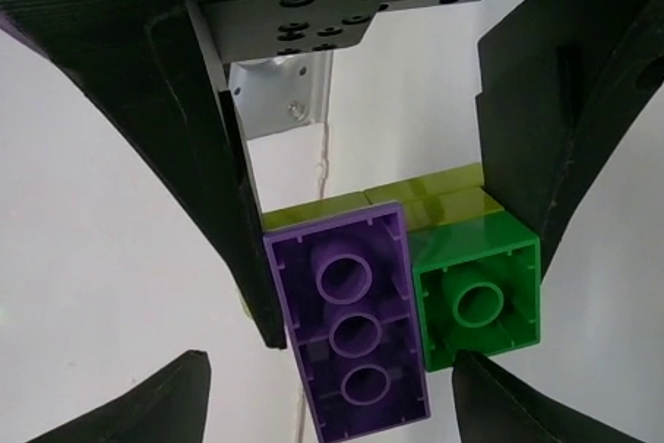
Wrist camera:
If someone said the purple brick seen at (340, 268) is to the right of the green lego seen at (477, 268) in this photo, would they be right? no
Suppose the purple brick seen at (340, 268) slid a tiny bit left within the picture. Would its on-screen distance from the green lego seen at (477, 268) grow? yes
